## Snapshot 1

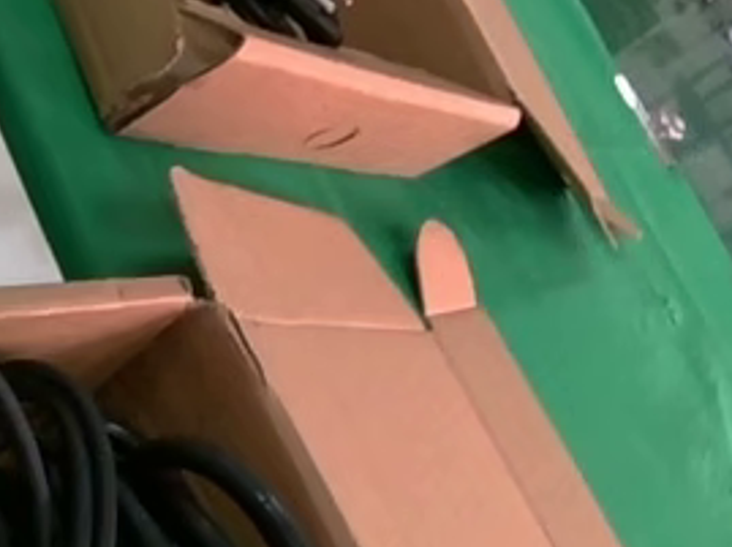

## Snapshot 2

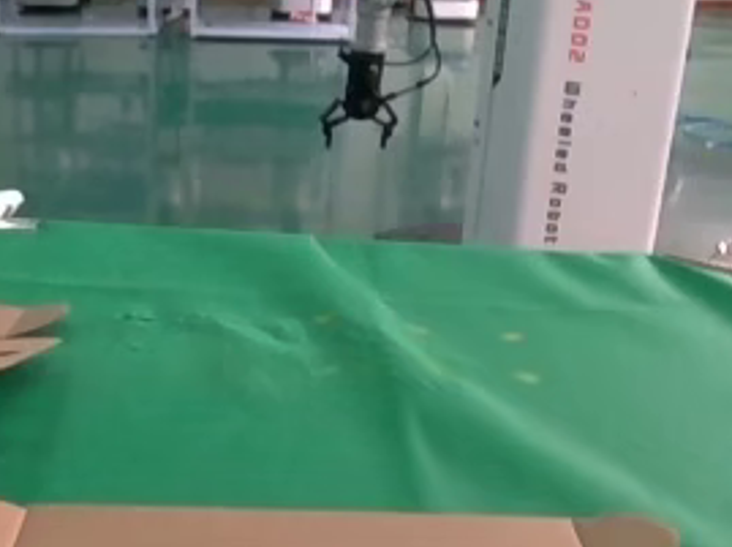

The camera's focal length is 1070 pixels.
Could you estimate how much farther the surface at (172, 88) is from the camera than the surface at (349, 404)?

305.0 cm

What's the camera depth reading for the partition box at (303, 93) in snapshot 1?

32.3 cm

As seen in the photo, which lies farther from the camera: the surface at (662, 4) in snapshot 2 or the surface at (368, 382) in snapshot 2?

the surface at (662, 4) in snapshot 2

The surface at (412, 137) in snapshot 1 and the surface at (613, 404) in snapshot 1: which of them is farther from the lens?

the surface at (613, 404) in snapshot 1

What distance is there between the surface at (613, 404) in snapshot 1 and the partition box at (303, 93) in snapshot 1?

24.5 cm

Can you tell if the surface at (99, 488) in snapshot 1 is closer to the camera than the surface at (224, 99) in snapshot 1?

yes

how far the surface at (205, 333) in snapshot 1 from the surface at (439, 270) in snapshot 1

18.3 cm

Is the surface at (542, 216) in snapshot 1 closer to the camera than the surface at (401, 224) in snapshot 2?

yes

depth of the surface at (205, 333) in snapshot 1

23.8 cm

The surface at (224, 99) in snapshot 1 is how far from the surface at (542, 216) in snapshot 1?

26.9 cm

